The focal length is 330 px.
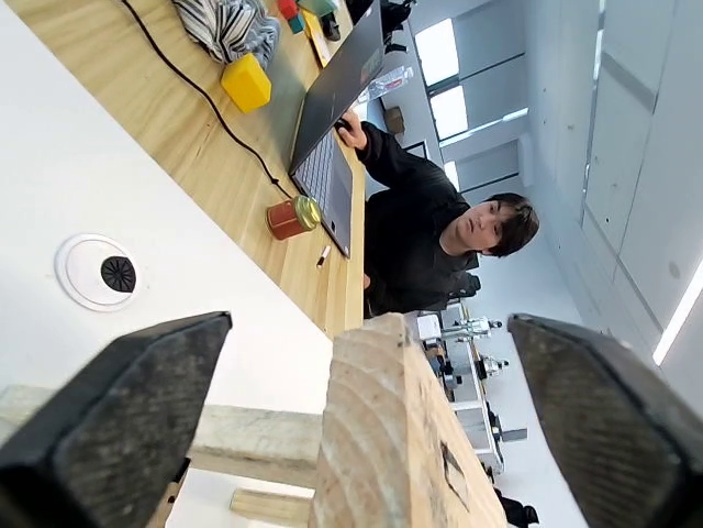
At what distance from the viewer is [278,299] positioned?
1.442ft

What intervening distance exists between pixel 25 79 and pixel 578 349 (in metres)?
0.357

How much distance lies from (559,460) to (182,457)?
0.082 m

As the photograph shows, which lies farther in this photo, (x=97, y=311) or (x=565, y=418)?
(x=97, y=311)

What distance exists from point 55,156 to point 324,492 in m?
0.304

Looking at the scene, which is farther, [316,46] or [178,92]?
[316,46]

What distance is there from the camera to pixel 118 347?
2.44 inches

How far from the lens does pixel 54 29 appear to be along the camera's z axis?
263 millimetres

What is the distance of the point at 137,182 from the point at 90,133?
0.045 meters

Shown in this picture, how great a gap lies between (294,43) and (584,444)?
911mm

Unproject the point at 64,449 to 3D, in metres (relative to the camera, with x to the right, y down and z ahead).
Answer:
(-0.040, 0.022, 0.045)

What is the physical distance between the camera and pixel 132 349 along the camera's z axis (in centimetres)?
6.1

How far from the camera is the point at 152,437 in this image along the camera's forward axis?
6.2 cm

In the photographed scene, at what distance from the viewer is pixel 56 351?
0.213 metres

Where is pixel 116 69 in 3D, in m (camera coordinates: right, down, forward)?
(-0.234, -0.209, 0.316)

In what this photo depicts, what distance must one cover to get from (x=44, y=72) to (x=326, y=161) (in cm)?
53.2

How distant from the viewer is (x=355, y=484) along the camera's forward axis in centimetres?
6.4

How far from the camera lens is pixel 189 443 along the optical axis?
76 mm

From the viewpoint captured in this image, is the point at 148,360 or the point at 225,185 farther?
the point at 225,185

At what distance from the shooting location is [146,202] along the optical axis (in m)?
0.294

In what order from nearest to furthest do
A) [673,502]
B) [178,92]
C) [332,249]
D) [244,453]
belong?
[673,502] → [244,453] → [178,92] → [332,249]

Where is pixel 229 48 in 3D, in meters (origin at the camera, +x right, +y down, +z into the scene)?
(-0.190, -0.342, 0.475)

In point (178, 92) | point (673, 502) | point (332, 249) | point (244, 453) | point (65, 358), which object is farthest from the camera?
point (332, 249)
